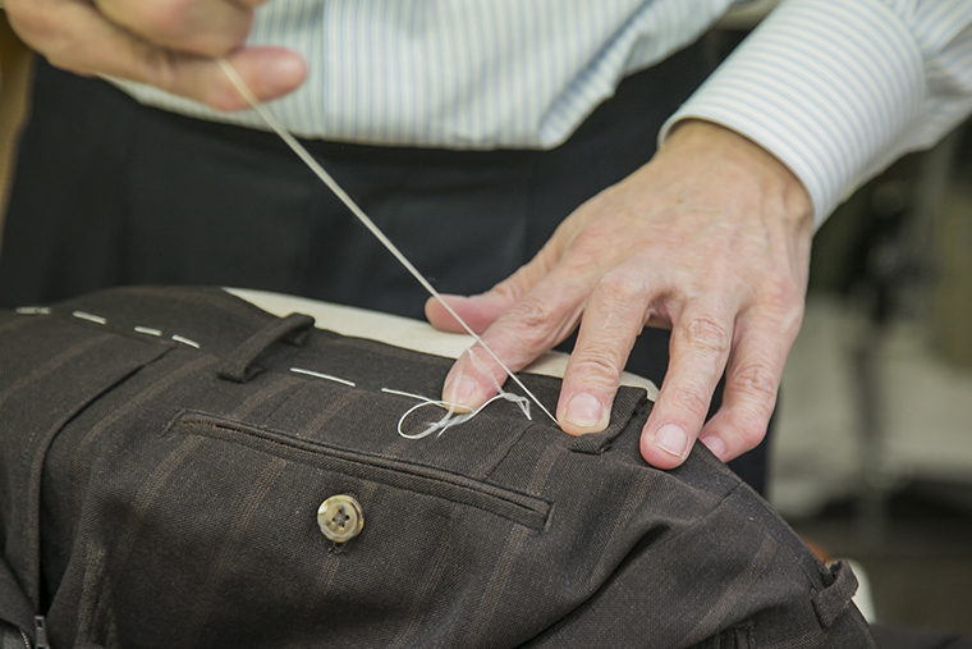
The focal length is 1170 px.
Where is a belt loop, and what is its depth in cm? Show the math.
Pixel: (260, 344)
Opposite edges: (219, 376), (308, 315)
Size in the image = sqrt((308 - 219)^2 + (376 - 315)^2) = 108 px
Real size: about 4.3 cm
Distance = focal length * real size / size in the image = 1170 * 4.3 / 108 = 46.6 cm
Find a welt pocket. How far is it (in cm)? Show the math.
Pixel: (370, 469)
Opposite edges: (174, 419), (550, 511)
Size in the image = sqrt((550 - 174)^2 + (511 - 419)^2) = 387 px
Real size: about 13.3 cm
Distance = focal length * real size / size in the image = 1170 * 13.3 / 387 = 40.2 cm
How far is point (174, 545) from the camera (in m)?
0.407
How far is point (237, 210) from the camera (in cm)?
59.3
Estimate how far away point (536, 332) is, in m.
0.471
